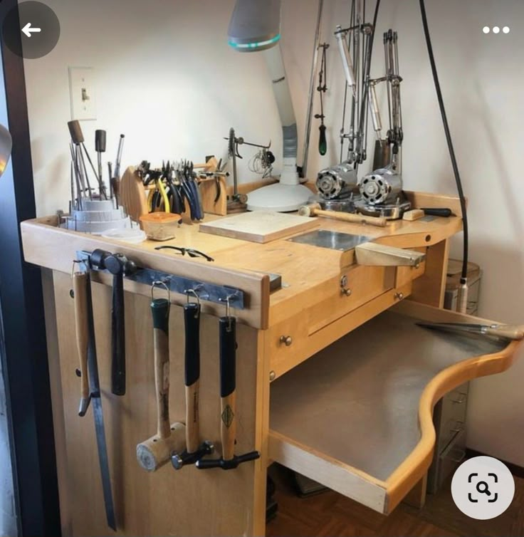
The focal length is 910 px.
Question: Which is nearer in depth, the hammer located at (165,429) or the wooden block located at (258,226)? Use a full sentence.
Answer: Weighing the hammer located at (165,429) against the wooden block located at (258,226) for camera distance, the nearer is the hammer.

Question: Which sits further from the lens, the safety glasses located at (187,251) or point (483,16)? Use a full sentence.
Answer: Of point (483,16) and the safety glasses located at (187,251), the one sitting further away is point (483,16).

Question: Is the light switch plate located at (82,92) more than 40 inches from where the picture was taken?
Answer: yes

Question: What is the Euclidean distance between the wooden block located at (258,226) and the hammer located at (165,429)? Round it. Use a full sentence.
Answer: The estimated distance from the hammer located at (165,429) to the wooden block located at (258,226) is 57 centimetres.

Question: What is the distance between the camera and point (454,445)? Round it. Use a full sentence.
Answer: The estimated depth of point (454,445) from the camera is 250 centimetres.

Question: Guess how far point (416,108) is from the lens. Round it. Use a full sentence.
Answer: In this image, the depth of point (416,108) is roughly 249 centimetres.

